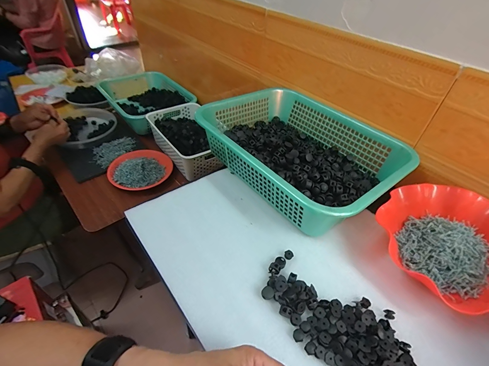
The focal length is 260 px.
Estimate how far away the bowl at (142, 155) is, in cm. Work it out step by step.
Endpoints: (106, 177), (173, 163)
Physical size ≈ 21.9 cm
Size in the image = √((173 − 106)² + (177 − 163)²) = 68 px
Distance from the camera = focal length × physical size / size in the image = 260 × 21.9 / 68 = 83.7 cm
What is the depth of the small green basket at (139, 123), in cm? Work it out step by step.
Endpoints: (129, 126), (185, 88)
Physical size ≈ 29.0 cm
Size in the image = √((185 − 129)² + (126 − 88)²) = 68 px
Distance from the camera = focal length × physical size / size in the image = 260 × 29.0 / 68 = 110.9 cm
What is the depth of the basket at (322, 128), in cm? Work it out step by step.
Endpoints: (226, 98), (361, 212)
Physical size ≈ 36.9 cm
Size in the image = √((361 − 226)² + (212 − 98)²) = 177 px
Distance from the camera = focal length × physical size / size in the image = 260 × 36.9 / 177 = 54.2 cm
